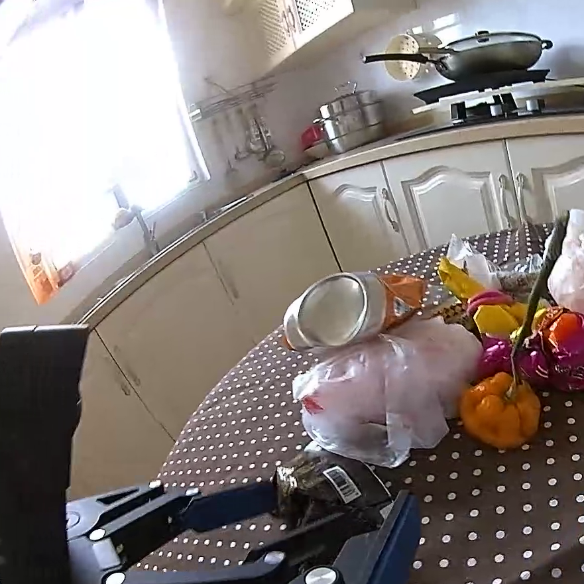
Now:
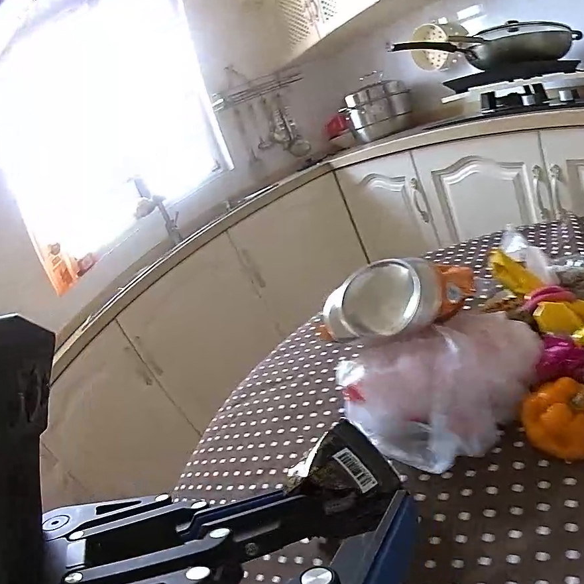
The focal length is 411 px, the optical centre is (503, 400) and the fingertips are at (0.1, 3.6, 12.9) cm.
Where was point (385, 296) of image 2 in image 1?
[337, 309]
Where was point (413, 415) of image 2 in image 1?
[366, 417]
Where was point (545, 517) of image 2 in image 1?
[479, 501]
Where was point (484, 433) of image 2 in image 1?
[436, 428]
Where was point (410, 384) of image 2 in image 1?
[362, 388]
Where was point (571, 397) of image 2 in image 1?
[504, 390]
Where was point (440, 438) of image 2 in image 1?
[396, 435]
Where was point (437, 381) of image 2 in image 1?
[387, 384]
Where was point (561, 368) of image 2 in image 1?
[498, 365]
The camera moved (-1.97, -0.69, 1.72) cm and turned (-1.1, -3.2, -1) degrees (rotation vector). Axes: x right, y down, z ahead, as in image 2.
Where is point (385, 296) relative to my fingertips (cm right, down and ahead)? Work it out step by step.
Same point in image 1: (337, 309)
Lens distortion: too large to triangulate
Depth by eye: about 20.7 cm
Right of the camera: about -6.2 cm
Down from the camera: about -5.5 cm
Offset = (right, down, depth) - fingertips = (-6.2, -5.5, 20.7) - (0.1, 3.6, 12.9) = (-6.3, -9.1, 7.8) cm
Between the fingers? no
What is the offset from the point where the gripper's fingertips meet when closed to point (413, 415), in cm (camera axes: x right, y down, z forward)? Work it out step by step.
Same point in image 1: (366, 417)
Lens distortion: too large to triangulate
Depth by eye: about 18.6 cm
Right of the camera = (x - centre x) * depth / focal length = (413 - 503) * 18.6 / 411 = -4.1 cm
Down from the camera = (y - centre y) * depth / focal length = (415 - 400) * 18.6 / 411 = 0.7 cm
Offset = (right, down, depth) - fingertips = (-4.1, 0.7, 18.6) - (0.1, 3.6, 12.9) = (-4.2, -2.9, 5.7) cm
Between the fingers? no
